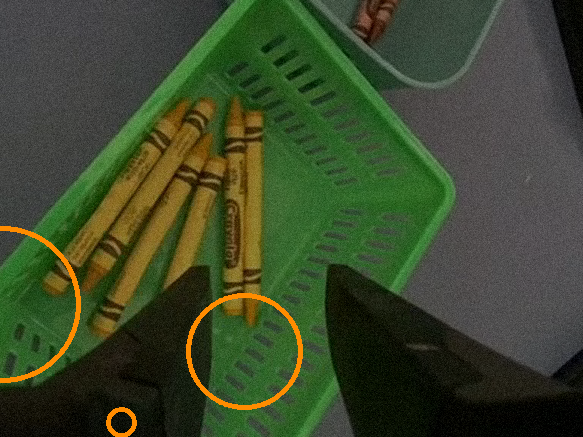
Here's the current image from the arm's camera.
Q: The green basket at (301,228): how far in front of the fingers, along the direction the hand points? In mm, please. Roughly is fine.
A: 114mm.
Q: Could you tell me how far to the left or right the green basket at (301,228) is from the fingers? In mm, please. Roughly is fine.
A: 24mm to the right.
